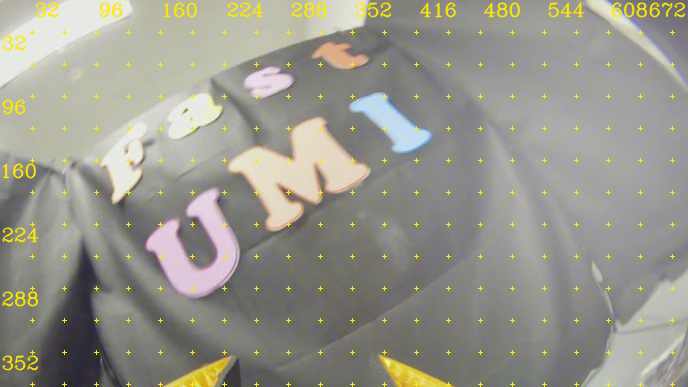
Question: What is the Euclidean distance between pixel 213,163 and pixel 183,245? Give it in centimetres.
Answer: 31.4

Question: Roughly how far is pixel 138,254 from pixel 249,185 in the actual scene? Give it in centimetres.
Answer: 45.8

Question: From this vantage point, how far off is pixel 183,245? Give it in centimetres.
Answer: 75.5

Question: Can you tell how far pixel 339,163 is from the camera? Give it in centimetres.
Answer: 83.0

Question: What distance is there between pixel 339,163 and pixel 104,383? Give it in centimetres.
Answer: 104.3

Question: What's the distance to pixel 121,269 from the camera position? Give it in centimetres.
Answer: 72.9

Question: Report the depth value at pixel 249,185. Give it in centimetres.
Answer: 82.1

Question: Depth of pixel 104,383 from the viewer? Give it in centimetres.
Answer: 44.6

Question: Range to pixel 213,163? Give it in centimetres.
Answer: 87.2

